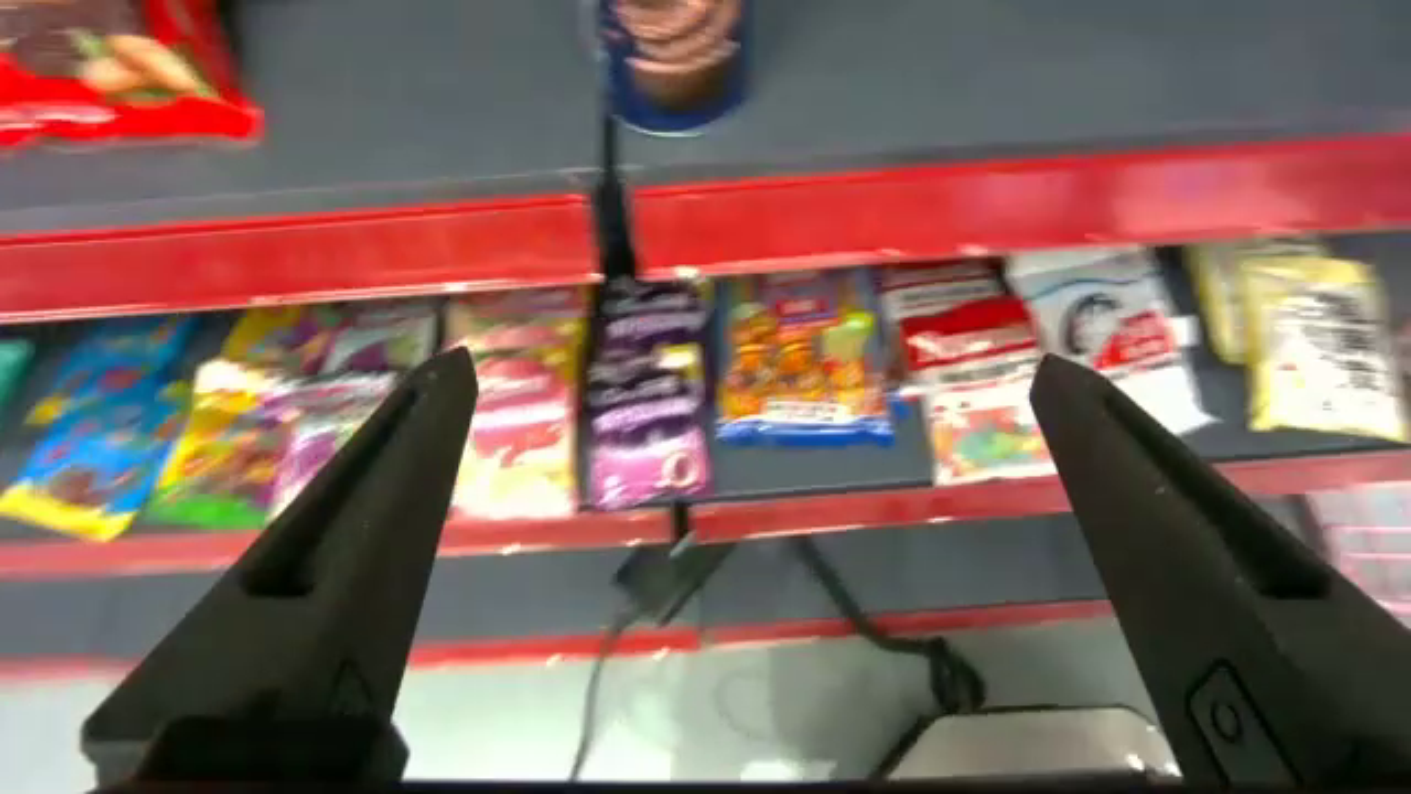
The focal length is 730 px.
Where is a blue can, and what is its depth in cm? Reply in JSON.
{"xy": [673, 40], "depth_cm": 26.4}
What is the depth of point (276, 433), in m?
0.707
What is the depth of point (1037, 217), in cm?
30.2
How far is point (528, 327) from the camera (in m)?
0.713
